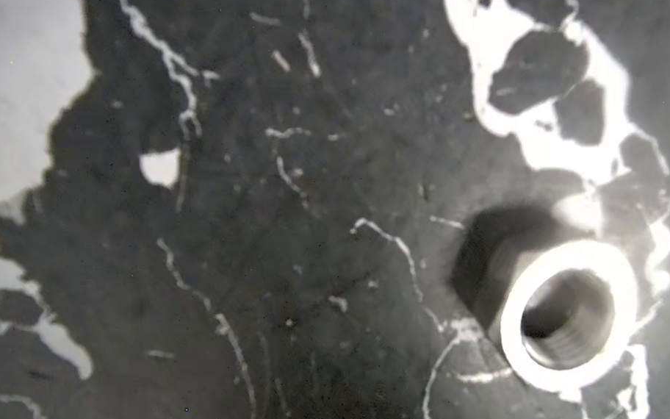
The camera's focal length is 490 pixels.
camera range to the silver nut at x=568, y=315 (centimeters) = 8.4
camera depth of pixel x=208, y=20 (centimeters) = 7.9
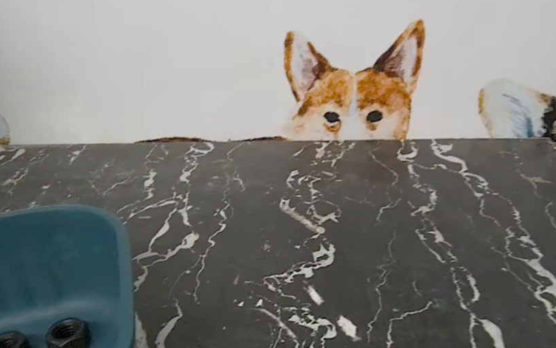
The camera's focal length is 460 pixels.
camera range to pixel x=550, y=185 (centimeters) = 40.4
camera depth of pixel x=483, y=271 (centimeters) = 30.6
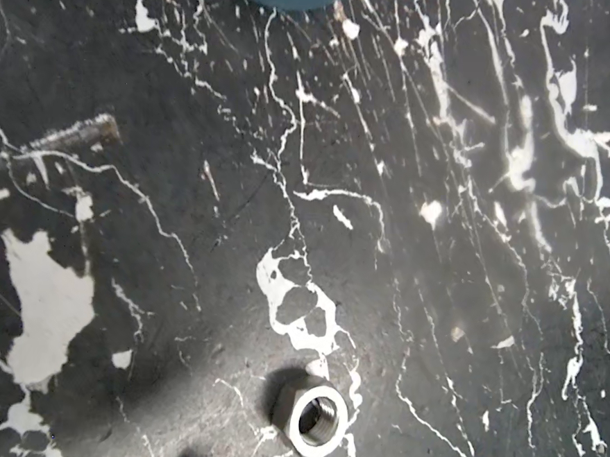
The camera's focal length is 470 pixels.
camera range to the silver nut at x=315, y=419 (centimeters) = 16.6
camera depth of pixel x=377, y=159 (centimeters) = 18.5
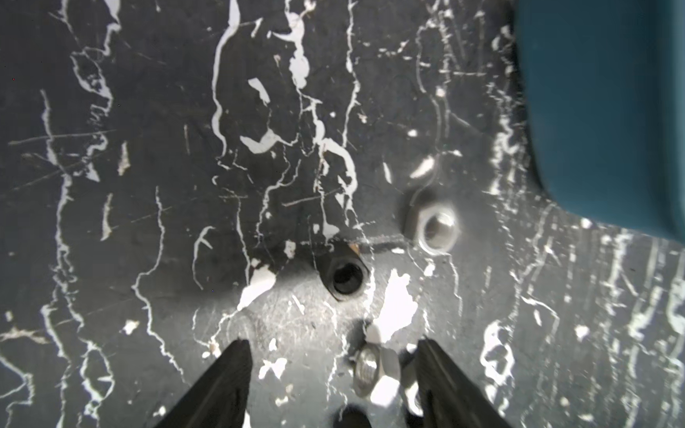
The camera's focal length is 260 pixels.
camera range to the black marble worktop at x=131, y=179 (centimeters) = 10.4
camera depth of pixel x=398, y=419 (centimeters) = 16.0
